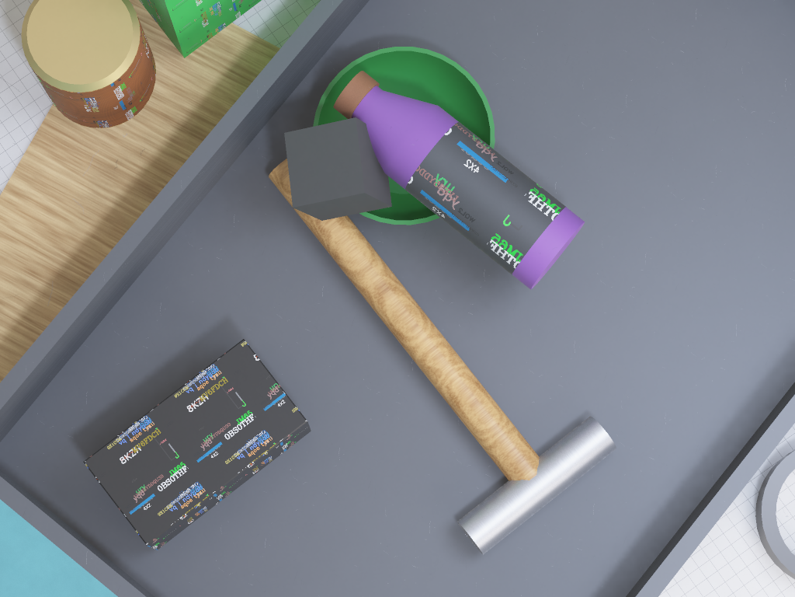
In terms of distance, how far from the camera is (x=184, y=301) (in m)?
1.534

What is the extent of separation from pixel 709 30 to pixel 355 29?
237mm

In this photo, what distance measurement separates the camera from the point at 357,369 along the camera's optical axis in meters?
1.528

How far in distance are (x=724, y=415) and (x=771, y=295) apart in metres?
0.086

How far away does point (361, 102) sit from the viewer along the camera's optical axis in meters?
1.465

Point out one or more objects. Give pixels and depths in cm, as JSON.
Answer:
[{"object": "can", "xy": [90, 58], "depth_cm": 144.8}, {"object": "bottle", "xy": [463, 179], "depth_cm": 144.4}]

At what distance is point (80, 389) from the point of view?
152.6cm

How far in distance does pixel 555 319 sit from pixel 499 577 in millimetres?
172

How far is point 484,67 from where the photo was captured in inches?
61.36

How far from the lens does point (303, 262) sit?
1539mm

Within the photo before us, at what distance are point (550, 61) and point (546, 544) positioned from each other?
321 millimetres

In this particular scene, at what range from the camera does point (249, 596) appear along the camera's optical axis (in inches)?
59.31

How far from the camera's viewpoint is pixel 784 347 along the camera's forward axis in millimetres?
1532

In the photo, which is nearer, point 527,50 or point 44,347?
point 44,347

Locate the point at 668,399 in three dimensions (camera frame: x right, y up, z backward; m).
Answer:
(0.177, -0.066, -1.527)

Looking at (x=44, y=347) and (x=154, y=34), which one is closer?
(x=44, y=347)

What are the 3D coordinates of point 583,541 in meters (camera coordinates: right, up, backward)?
(0.120, -0.157, -1.513)
